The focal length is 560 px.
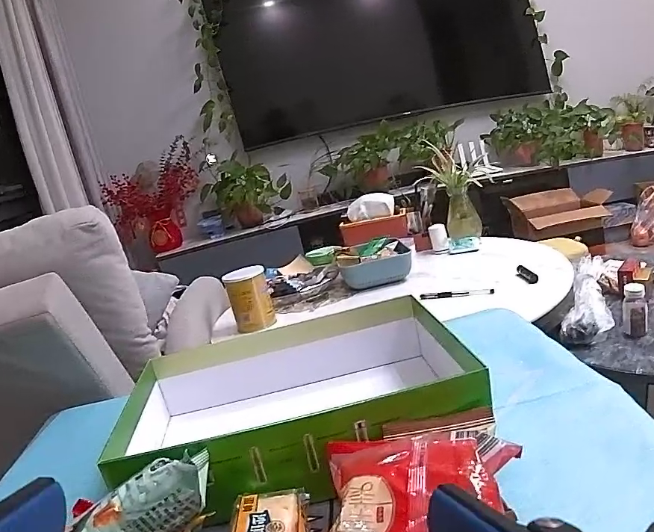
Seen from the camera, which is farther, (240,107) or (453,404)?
(240,107)

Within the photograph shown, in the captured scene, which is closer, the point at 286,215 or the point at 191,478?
the point at 191,478

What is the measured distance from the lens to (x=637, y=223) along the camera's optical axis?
2.351m

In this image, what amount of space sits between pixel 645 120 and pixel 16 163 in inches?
123.50

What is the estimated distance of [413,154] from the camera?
2529 mm

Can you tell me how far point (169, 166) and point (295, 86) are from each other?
0.713 metres

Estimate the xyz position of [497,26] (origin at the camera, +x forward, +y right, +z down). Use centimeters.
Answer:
(253.5, 88.2, -122.3)

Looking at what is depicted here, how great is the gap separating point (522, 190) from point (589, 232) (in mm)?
411

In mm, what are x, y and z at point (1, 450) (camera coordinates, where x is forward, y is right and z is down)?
(696, -488, 268)

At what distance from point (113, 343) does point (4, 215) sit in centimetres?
171.6

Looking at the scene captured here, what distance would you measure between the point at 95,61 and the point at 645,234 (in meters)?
2.771

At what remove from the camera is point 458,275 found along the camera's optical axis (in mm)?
1134

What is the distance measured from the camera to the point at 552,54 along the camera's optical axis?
8.493ft

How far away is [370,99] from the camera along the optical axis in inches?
102.10

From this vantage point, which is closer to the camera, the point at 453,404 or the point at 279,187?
the point at 453,404

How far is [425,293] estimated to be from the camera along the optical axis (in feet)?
3.431

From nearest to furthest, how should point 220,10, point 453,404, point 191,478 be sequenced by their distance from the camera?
point 191,478
point 453,404
point 220,10

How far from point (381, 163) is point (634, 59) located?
163.9cm

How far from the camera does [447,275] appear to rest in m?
1.157

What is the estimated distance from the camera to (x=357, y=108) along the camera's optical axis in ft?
8.528

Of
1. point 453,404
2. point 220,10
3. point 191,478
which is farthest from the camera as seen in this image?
point 220,10

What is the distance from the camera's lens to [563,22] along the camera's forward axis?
8.354 ft

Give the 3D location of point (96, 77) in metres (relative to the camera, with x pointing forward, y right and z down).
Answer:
(2.511, -1.110, -0.987)
